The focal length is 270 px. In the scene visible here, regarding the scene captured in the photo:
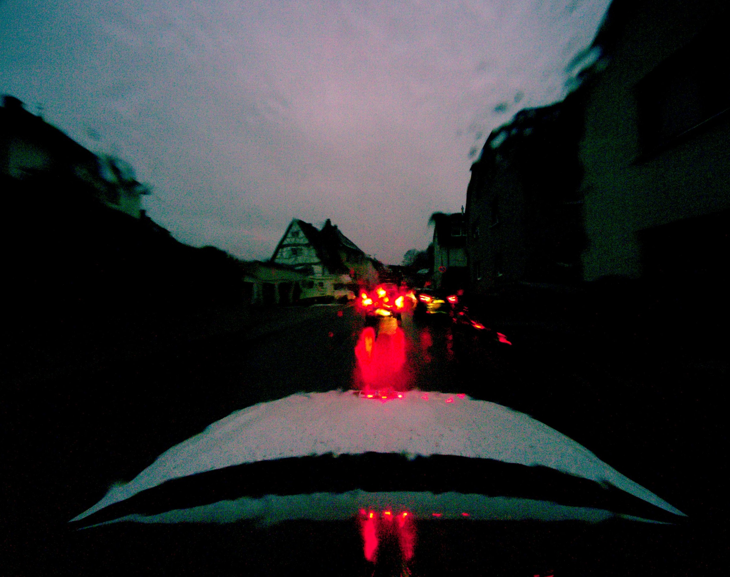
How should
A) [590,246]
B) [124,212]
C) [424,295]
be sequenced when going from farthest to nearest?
[424,295] → [590,246] → [124,212]

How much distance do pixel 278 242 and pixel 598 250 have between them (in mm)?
35651

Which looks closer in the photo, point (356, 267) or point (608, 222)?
point (608, 222)

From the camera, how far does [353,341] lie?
791 centimetres

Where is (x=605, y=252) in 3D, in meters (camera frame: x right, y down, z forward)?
(5.15, -0.75, 5.97)

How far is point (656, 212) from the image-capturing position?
191 inches

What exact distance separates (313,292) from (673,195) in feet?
91.1

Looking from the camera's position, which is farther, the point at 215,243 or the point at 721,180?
the point at 215,243

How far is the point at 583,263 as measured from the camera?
21.7ft

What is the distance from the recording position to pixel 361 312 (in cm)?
1191

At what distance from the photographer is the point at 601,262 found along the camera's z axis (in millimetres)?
6097

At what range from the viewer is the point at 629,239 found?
539cm

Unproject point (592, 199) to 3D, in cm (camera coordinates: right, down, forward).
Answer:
(514, -198, 630)

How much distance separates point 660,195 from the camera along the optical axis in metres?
4.77

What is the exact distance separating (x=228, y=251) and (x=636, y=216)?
35.2ft

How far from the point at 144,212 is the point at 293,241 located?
31.7 m

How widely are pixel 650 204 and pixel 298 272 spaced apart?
29680 mm

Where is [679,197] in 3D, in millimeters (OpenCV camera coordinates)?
(5059, -1441, 4463)

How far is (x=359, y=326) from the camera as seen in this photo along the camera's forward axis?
11.5 metres

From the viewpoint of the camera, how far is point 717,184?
395cm

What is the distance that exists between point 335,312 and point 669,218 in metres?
14.1

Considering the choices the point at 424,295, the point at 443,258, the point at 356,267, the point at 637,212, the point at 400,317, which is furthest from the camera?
the point at 356,267
